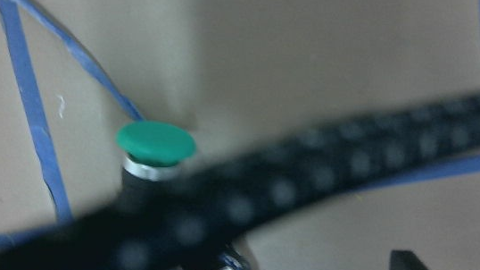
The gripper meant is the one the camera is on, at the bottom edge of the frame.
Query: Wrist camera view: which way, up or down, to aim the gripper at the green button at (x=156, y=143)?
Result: It's up.
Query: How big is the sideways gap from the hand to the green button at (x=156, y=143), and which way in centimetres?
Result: Close to 4.6 centimetres left.
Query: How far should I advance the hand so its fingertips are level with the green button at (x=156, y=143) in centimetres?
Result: Roughly 3.8 centimetres.
